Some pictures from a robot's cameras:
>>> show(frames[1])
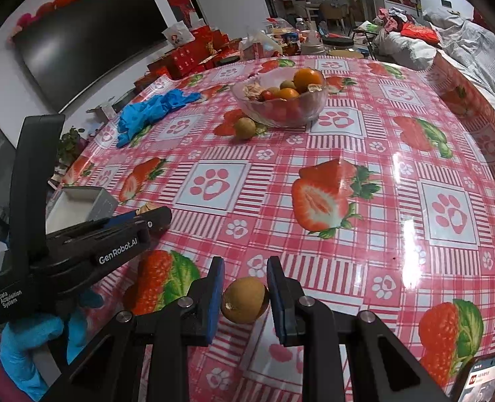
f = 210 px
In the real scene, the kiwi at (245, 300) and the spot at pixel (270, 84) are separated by 11.2in, point to point.
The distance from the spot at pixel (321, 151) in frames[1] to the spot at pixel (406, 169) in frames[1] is 3.7in.
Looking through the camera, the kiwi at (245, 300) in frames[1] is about 3.7in away.
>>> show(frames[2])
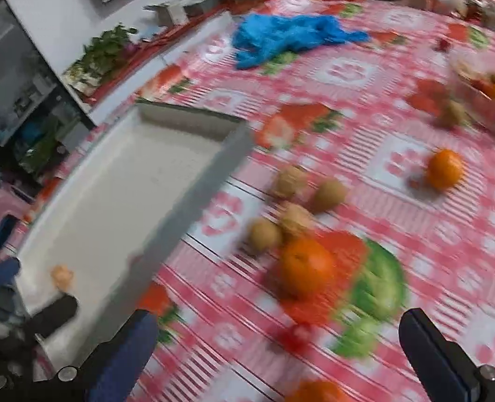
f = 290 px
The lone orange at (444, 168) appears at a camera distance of 7.0in.
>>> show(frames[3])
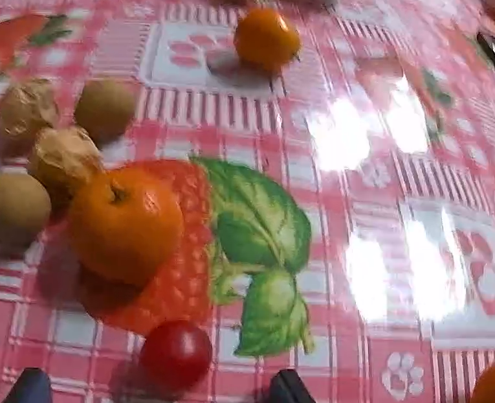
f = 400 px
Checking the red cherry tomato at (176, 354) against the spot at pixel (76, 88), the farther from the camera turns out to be the spot at pixel (76, 88).
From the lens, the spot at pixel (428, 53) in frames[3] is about 11.3in away.
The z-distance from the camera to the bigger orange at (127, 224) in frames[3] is 4.4in.
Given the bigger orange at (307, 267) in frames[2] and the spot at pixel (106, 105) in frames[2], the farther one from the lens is the spot at pixel (106, 105) in frames[2].
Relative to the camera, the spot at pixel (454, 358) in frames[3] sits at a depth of 5.5in.
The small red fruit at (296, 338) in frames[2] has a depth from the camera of 6.1in.
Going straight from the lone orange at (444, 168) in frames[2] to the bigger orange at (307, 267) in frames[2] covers 5.0in.
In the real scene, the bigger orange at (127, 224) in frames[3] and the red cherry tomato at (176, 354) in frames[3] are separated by 1.6in, point to point.
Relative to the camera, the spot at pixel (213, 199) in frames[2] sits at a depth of 10.2in.
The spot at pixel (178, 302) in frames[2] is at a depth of 8.4in.
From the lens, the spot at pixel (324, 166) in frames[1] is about 7.5in away.
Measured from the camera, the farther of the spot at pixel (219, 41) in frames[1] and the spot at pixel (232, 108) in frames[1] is the spot at pixel (219, 41) in frames[1].
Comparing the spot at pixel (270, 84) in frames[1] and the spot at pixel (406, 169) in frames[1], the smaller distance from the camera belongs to the spot at pixel (406, 169) in frames[1].
